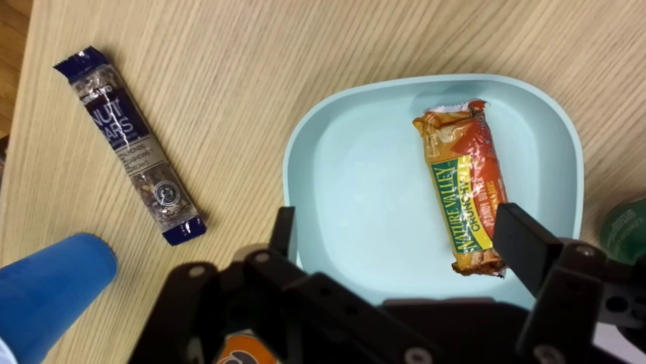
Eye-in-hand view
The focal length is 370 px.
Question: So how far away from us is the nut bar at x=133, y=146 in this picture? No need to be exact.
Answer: ~29 cm

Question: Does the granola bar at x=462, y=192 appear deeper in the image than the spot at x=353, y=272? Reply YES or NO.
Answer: NO

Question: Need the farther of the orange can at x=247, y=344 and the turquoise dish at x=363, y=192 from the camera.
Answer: the orange can

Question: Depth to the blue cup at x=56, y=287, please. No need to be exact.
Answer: ~29 cm

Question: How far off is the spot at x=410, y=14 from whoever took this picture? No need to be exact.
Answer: ~24 cm

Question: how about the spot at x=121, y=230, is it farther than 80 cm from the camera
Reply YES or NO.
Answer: NO

